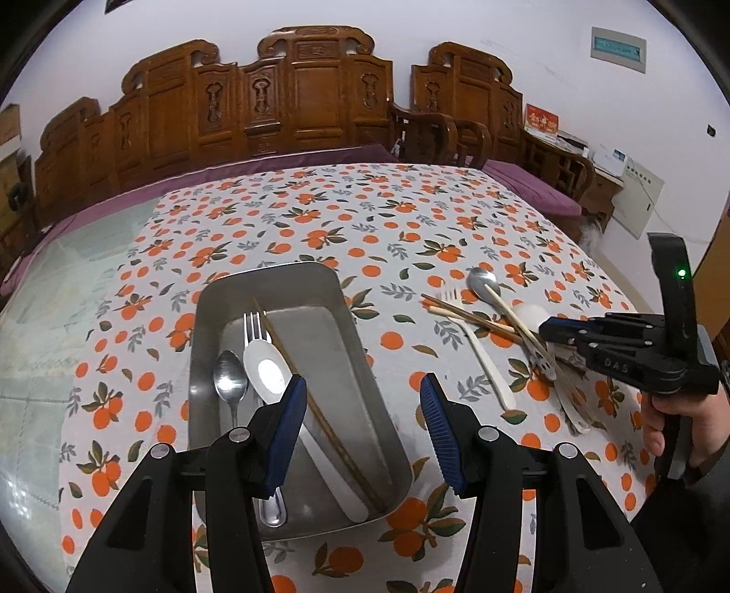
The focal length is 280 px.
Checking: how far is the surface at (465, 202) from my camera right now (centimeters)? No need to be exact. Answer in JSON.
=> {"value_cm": 50}
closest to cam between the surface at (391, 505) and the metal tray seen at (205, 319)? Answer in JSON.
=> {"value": "surface at (391, 505)"}
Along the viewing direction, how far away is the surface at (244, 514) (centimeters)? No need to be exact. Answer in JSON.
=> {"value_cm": 5}
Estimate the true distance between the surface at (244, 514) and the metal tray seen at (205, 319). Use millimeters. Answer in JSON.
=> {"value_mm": 202}
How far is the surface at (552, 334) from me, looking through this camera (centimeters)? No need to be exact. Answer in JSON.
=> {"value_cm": 22}
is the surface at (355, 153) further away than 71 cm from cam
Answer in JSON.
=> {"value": true}
